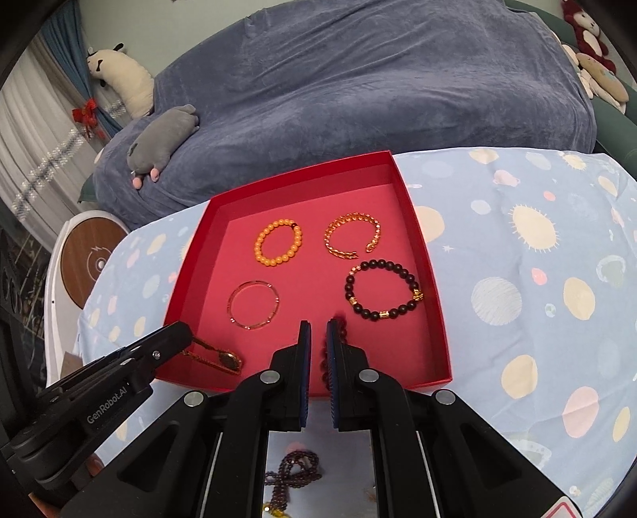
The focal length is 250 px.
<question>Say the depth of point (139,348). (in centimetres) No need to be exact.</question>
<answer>around 10 cm</answer>
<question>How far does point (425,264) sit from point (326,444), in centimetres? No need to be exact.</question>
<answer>around 15 cm</answer>
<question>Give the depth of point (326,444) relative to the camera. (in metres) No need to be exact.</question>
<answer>around 0.15 m</answer>
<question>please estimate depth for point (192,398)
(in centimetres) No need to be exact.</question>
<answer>around 7 cm</answer>
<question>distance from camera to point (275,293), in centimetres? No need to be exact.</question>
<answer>around 24 cm</answer>
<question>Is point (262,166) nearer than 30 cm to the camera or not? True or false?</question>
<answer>false</answer>
